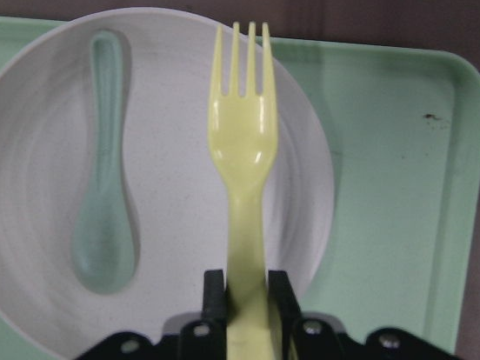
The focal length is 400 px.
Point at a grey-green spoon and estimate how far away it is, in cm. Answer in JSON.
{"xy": [103, 249], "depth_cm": 23.3}
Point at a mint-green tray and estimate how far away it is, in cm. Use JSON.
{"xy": [402, 111], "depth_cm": 24.2}
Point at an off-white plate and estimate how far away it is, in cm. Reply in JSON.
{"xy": [25, 151], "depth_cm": 22.5}
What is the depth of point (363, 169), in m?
0.244
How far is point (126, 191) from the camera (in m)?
0.233
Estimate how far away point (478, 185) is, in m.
0.238
